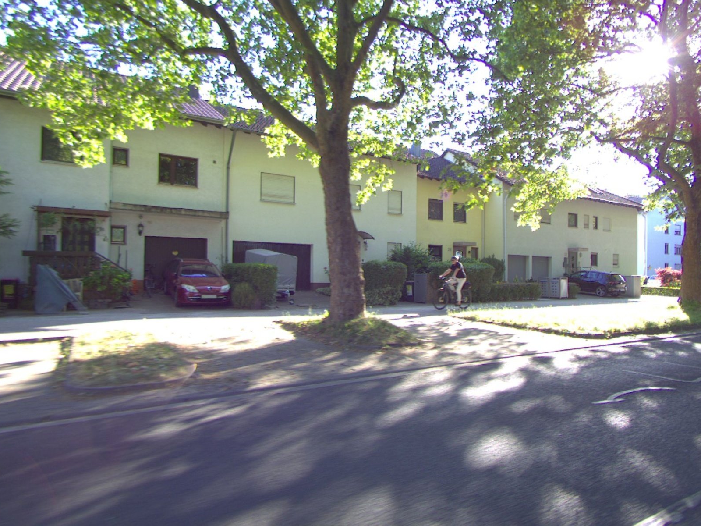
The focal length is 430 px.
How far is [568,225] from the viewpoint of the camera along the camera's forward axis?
32.0 metres

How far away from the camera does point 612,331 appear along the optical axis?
1038cm

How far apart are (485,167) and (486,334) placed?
475 centimetres

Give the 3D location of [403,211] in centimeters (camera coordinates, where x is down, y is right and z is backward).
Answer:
(-272, 291, -2402)

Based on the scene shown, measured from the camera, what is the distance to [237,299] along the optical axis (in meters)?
14.2

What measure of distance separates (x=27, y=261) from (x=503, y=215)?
25.1 meters

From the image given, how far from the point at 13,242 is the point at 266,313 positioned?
8.74 m

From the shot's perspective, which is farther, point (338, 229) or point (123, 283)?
point (123, 283)

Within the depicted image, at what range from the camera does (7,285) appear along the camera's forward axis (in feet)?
42.6

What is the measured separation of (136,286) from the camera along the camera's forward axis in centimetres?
1676

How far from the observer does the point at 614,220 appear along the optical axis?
1398 inches

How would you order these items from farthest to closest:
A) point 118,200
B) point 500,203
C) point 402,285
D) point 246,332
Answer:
point 500,203 > point 402,285 > point 118,200 > point 246,332

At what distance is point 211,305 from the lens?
14355 millimetres

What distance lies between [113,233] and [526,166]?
14761 millimetres

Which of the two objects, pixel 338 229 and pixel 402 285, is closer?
pixel 338 229

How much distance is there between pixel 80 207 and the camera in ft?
45.0

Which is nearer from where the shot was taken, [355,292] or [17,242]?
[355,292]

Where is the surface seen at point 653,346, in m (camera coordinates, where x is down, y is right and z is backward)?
(1.57, 5.91, -8.56)

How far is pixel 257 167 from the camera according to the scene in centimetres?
1954

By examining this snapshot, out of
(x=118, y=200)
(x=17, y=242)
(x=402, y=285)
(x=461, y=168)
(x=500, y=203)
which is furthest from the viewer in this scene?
(x=500, y=203)

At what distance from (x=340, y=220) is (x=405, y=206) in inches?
632

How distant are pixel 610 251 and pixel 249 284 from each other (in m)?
32.0

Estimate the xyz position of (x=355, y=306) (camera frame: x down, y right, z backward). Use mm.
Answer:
(846, 89, -8690)
